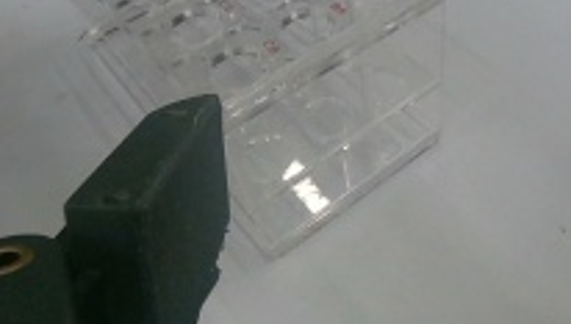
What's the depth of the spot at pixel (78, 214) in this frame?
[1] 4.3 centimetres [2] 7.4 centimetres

2

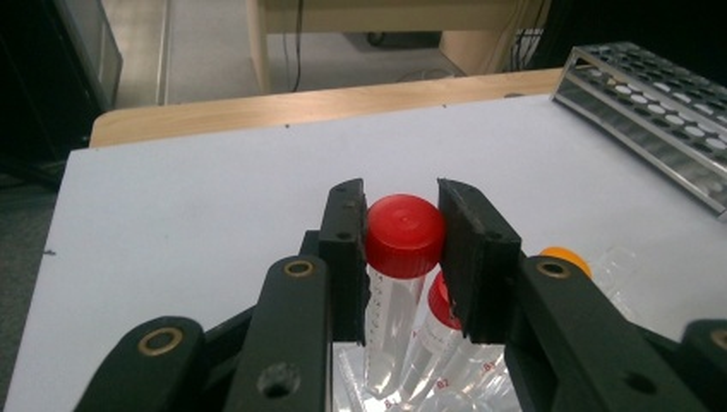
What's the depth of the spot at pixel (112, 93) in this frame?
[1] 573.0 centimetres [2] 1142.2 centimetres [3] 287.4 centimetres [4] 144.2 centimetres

4

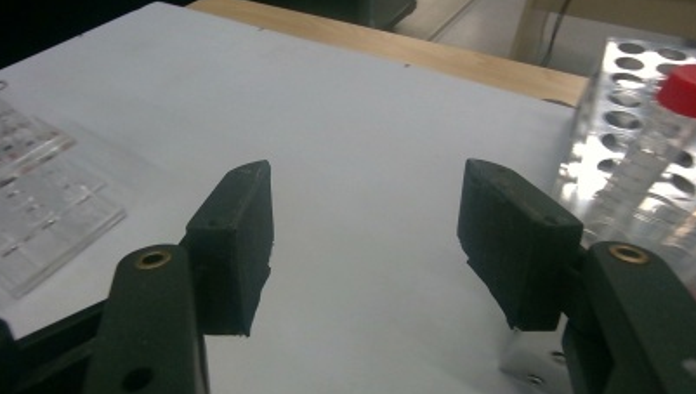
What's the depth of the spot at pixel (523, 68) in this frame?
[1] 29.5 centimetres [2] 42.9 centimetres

2

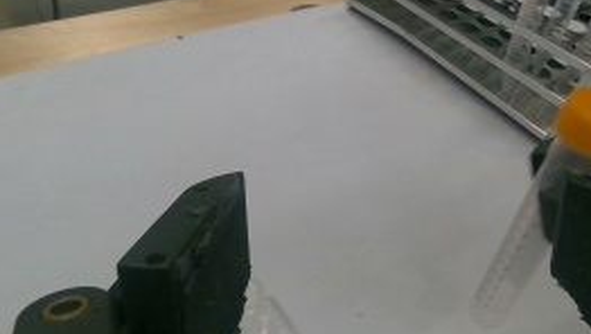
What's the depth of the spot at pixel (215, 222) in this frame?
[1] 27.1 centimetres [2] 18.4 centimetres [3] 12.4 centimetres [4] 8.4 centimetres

4

